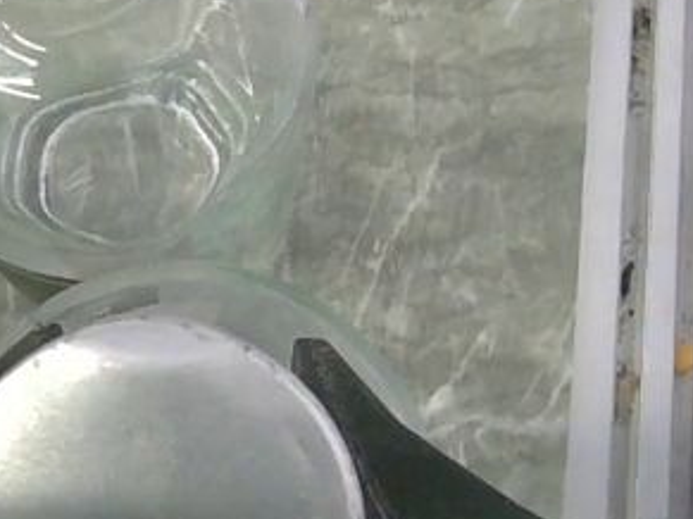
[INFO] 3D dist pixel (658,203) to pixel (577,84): 5.2 cm
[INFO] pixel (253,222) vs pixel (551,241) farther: pixel (551,241)
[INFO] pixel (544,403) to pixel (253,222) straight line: 14.4 cm
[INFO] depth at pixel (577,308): 34.1 cm
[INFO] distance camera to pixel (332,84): 34.4 cm
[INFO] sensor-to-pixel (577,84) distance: 35.4 cm
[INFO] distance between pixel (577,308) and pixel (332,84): 10.7 cm
